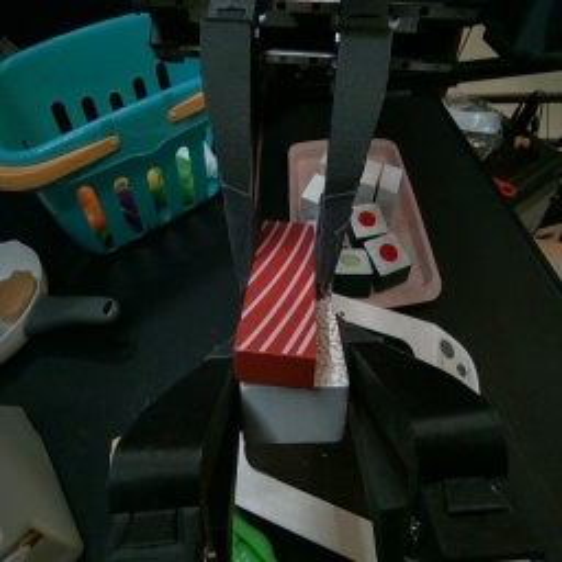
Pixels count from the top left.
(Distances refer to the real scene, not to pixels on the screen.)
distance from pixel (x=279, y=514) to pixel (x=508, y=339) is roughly 254 mm
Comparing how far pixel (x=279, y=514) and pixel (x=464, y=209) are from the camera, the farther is pixel (x=464, y=209).
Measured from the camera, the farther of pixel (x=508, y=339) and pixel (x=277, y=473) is pixel (x=508, y=339).
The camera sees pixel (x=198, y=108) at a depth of 336 mm.
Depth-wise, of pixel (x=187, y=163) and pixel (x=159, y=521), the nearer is pixel (x=159, y=521).
